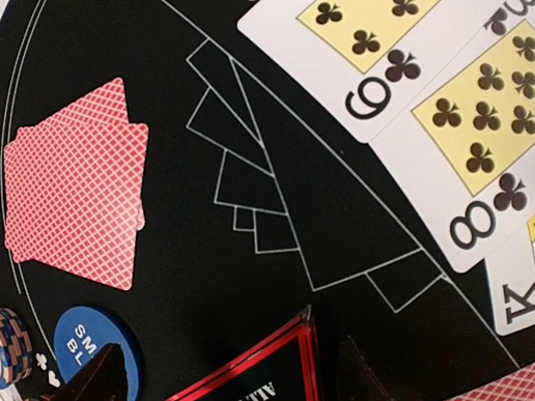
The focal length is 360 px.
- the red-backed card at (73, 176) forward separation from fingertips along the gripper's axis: 2.7 inches.
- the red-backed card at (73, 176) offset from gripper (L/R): 2.7 inches left.
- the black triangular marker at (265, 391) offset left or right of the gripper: 0.4 inches right.
